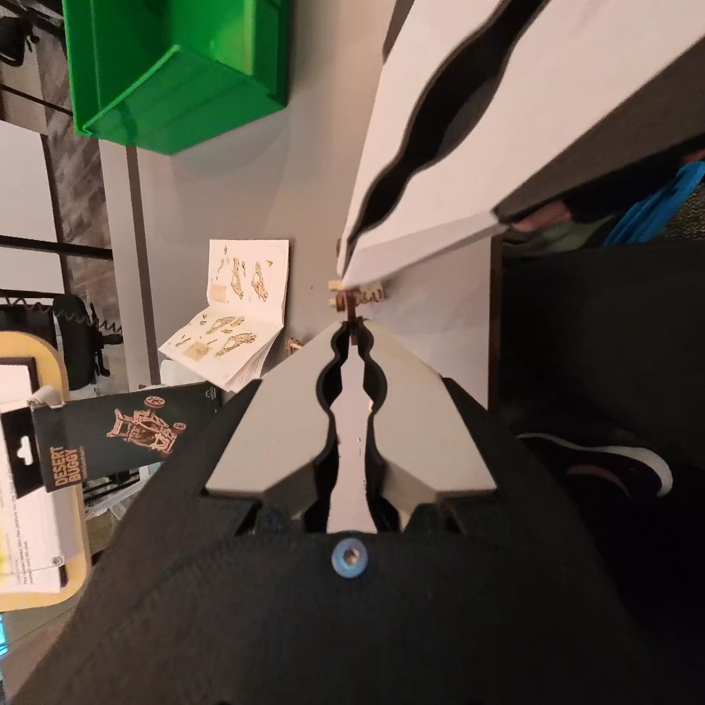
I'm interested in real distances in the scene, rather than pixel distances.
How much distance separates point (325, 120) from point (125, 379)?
3.256 metres

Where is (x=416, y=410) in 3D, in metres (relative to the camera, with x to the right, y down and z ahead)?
(0.018, 0.016, 0.083)

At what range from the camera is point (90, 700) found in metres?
0.036

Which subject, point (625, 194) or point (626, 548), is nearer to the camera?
point (625, 194)

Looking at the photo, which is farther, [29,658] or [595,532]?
[29,658]

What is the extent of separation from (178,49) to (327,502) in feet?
1.310

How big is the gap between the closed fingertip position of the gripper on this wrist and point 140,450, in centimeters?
35.9

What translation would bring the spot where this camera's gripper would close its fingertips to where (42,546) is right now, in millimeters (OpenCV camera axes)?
(-371, 248, 202)

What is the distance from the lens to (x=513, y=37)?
0.069 meters

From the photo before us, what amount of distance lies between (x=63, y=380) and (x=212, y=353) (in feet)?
0.596

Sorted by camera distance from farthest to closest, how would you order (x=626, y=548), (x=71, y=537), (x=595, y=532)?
(x=595, y=532), (x=626, y=548), (x=71, y=537)

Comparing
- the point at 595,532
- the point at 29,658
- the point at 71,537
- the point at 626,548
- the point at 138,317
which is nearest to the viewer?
the point at 71,537

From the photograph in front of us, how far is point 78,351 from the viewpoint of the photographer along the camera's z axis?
161.8cm

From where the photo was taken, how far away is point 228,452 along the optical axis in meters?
0.071

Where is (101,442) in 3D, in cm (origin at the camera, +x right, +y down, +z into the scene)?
(-28.6, 10.2, 33.6)

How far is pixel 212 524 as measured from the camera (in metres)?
0.057

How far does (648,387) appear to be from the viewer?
224mm

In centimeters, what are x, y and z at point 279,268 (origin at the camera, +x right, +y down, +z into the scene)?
(-7.7, -8.8, 31.2)

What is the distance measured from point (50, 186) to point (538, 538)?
205.82 inches

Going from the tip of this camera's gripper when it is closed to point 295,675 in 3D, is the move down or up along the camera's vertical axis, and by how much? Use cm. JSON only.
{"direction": "down", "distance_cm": 5.7}

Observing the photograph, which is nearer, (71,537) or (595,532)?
(71,537)

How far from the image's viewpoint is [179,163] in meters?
0.423

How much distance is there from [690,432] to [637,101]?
0.881ft

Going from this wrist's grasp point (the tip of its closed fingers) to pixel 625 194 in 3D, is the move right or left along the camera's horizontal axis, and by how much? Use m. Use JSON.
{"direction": "right", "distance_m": 0.073}

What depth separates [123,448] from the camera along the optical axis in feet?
1.146

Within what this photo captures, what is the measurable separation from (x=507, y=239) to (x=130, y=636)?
0.785 metres

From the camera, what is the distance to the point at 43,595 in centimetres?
36.4
